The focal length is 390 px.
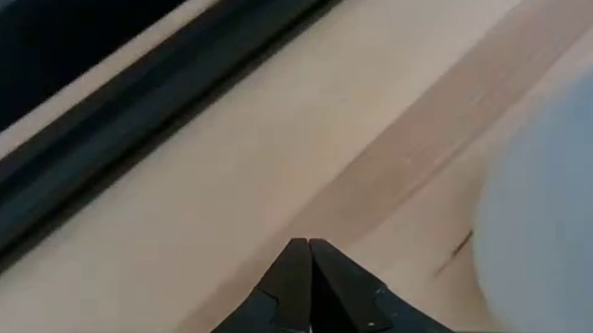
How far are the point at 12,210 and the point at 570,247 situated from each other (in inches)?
7.12

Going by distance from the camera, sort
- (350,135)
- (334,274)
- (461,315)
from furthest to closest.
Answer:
(350,135) > (461,315) > (334,274)

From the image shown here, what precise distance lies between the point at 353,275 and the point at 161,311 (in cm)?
7.1

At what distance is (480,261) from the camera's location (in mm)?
128

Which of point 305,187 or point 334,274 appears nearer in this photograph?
point 334,274

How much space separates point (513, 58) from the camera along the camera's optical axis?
0.535 feet

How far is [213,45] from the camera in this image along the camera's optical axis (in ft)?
0.47

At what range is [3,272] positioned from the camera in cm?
12.0

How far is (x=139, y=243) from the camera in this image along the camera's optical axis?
127 mm

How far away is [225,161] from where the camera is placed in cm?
13.9

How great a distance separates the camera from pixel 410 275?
0.13m

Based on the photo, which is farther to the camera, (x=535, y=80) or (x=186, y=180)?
(x=535, y=80)

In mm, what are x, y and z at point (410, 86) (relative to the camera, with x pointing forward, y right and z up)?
(155, 43, 30)

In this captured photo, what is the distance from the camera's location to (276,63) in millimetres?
155

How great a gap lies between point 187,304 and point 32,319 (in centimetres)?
4.9

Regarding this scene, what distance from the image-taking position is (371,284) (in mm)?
76

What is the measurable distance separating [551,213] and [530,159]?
0.02 meters

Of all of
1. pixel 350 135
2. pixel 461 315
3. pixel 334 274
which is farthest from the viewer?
pixel 350 135

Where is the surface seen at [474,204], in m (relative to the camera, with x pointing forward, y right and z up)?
(0.140, 0.062, -0.014)

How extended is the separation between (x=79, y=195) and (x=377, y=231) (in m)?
0.10

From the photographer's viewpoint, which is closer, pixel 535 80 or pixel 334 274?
pixel 334 274

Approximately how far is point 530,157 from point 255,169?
0.10 metres

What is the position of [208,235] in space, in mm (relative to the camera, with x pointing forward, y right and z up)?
(129, -30, -23)
